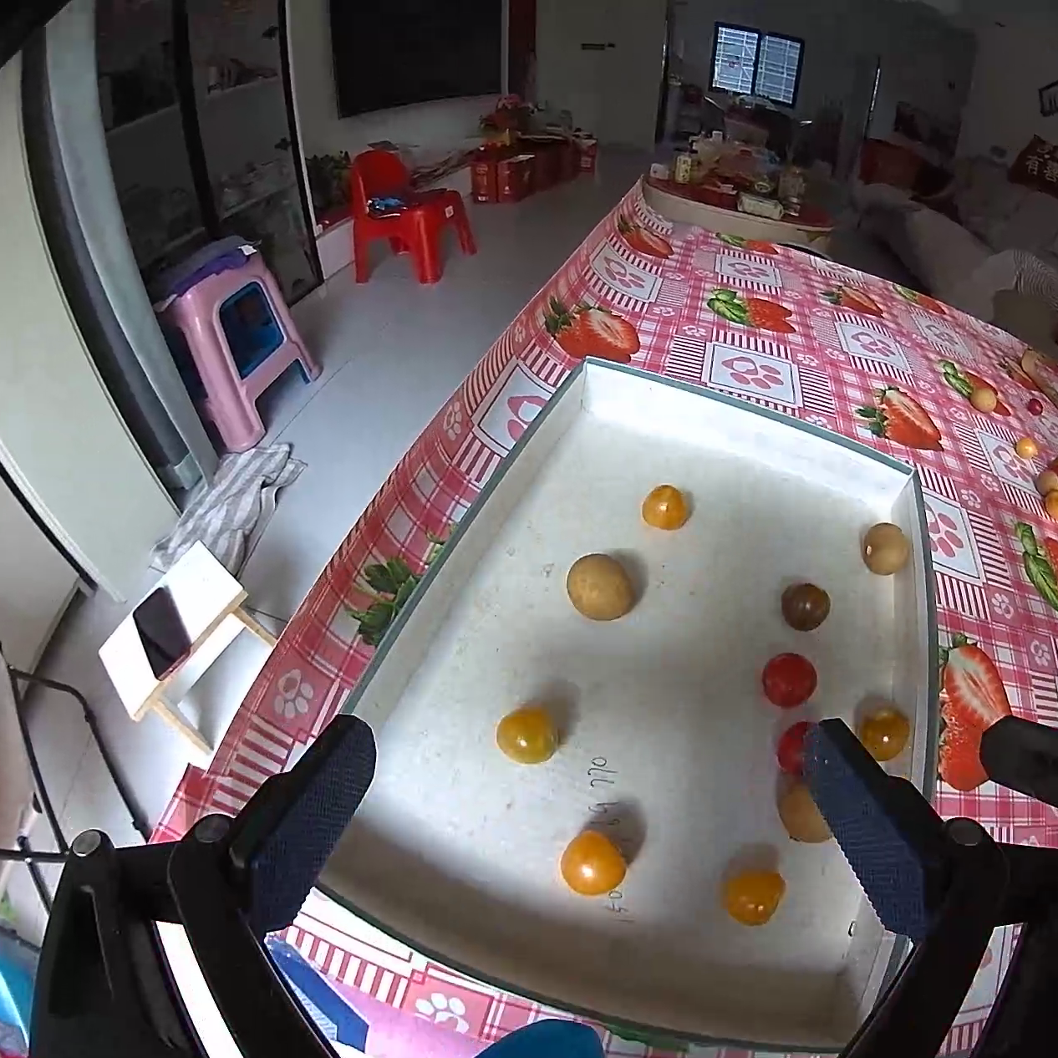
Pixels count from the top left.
Width of the round brown fruit at (602, 593) greater than 4.3 cm? -> no
Tell me the distance between the camera and the round brown fruit at (602, 593). (in cm) Answer in a sentence. -> Looking through the camera, the round brown fruit at (602, 593) is about 20.3 cm away.
Which is nearer in depth, the white tray or the small yellow tomato at (750, 896)? Answer in a sentence. -> The white tray and the small yellow tomato at (750, 896) differ in depth, and the closer of them is the small yellow tomato.
